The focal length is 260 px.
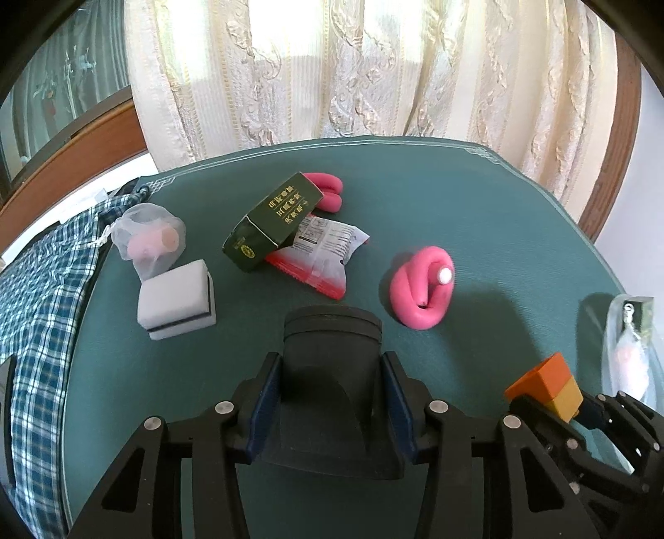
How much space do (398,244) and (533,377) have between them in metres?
0.18

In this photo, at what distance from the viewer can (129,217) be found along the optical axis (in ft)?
0.61

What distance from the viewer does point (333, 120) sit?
40.7cm

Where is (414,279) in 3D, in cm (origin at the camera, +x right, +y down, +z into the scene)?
(5.8, -0.7, 17.8)

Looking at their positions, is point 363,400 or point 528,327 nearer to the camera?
point 363,400

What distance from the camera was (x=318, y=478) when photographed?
0.12 meters

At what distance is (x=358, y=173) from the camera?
332 mm

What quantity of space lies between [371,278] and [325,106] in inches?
14.68

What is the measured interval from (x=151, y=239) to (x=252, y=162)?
25.2 centimetres

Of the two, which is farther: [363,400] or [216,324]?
[216,324]

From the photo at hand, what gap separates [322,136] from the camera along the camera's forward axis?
1.429 ft

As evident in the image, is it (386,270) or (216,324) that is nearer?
(216,324)

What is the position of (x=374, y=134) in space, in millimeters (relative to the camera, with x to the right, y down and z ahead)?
(84, -317, 452)

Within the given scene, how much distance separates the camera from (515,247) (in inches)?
9.44

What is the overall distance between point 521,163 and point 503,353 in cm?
58.1

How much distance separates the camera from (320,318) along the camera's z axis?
0.374 ft

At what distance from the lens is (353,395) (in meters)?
0.10
